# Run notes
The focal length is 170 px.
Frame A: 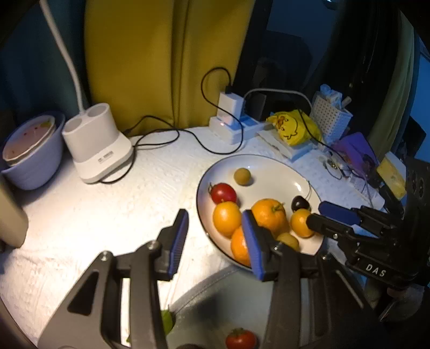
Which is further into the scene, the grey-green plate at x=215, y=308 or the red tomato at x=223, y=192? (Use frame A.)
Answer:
The red tomato.
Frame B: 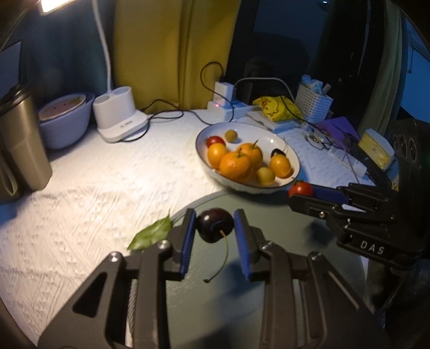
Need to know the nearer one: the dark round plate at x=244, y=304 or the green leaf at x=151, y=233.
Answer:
The dark round plate.
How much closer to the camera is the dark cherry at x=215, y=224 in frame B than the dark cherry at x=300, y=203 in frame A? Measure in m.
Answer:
0.085 metres.
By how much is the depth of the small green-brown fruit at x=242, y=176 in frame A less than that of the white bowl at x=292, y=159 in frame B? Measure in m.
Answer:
0.040 metres.
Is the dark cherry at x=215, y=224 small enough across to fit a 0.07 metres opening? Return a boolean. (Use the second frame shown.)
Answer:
True
